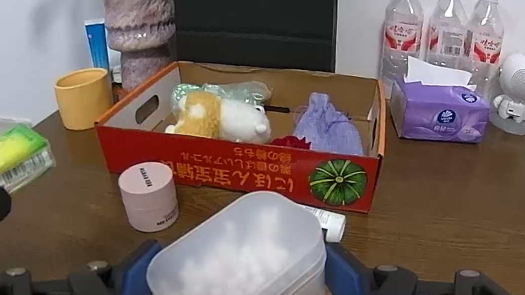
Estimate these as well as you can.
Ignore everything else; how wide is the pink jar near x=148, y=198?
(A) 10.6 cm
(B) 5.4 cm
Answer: (B)
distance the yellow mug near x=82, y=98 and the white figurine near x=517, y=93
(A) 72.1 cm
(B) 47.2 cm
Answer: (A)
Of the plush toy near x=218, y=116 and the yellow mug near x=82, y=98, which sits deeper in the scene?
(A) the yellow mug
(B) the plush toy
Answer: (A)
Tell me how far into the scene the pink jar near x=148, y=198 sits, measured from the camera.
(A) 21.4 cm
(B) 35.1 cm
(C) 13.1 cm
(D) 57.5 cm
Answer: (B)
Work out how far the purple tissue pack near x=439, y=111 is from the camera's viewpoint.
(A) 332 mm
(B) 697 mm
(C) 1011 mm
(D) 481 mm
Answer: (D)
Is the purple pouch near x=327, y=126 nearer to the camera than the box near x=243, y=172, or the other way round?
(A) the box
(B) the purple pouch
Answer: (A)
